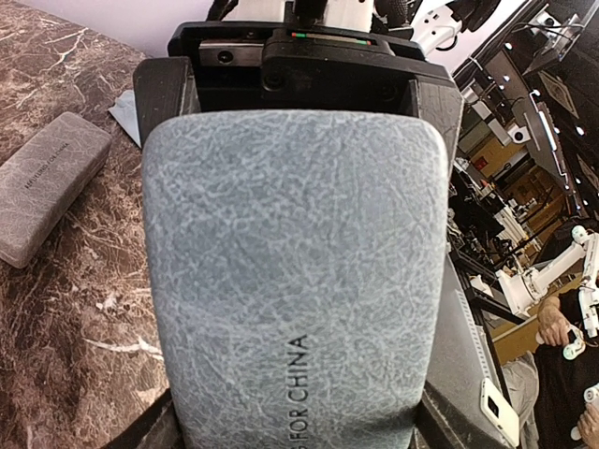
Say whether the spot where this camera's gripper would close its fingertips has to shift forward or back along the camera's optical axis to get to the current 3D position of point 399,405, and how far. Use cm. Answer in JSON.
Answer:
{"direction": "back", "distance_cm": 2.3}

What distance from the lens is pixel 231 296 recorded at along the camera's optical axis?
0.207ft

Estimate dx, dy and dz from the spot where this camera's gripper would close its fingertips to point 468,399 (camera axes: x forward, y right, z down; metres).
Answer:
(0.329, 0.290, 0.233)

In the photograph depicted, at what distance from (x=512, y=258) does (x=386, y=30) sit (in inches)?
134.60

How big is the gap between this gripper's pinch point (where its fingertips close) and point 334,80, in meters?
0.10

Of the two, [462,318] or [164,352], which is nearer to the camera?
[164,352]

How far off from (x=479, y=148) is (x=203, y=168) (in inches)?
201.28

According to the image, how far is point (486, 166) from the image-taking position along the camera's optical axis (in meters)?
4.21

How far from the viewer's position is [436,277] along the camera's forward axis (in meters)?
0.07

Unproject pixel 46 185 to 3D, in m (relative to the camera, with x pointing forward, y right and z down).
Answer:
(0.205, -0.197, -0.032)

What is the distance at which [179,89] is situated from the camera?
87 millimetres

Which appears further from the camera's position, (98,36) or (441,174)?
(98,36)

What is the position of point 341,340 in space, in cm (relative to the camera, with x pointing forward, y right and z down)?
(6.6, 1.1, 2.5)

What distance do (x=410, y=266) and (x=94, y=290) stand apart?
0.24 meters

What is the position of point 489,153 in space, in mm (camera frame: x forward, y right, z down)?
(4096, 2964, -1075)

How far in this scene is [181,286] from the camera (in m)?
0.06

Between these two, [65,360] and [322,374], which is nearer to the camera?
[322,374]

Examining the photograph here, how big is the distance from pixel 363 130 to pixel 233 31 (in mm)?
79

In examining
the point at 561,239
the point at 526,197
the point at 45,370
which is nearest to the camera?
the point at 45,370

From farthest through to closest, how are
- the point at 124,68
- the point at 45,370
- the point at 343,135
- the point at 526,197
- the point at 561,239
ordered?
the point at 526,197 → the point at 561,239 → the point at 124,68 → the point at 45,370 → the point at 343,135

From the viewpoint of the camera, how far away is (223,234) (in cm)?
6.2

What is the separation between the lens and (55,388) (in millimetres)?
158

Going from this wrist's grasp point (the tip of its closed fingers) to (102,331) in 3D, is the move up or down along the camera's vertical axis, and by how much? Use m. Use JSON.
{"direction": "down", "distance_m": 0.026}

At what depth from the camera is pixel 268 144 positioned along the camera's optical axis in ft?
0.20

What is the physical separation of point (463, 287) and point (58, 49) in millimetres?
927

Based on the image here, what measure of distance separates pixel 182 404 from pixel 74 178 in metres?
0.24

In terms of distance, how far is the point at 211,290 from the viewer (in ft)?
0.21
